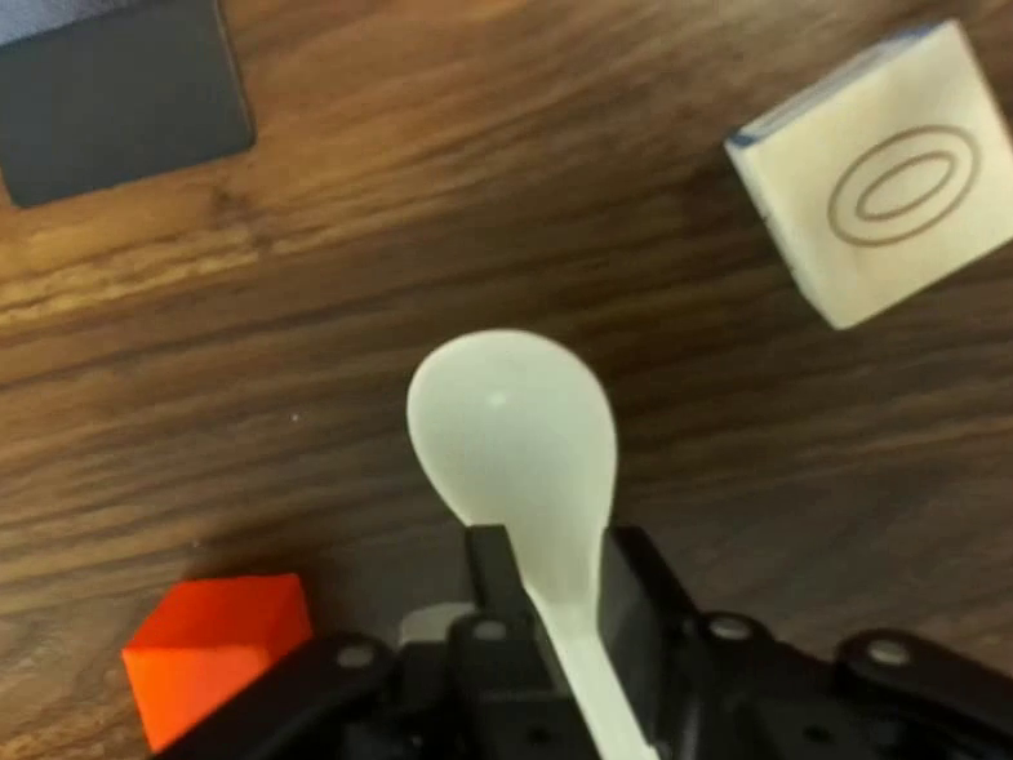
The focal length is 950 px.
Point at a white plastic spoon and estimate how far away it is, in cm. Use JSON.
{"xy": [511, 412], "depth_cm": 17.7}
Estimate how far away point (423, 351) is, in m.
0.178
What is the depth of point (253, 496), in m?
0.195
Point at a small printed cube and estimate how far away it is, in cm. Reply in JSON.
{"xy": [884, 176], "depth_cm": 13.6}
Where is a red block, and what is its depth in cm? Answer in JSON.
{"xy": [214, 647], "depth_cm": 17.4}
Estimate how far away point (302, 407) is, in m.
0.186
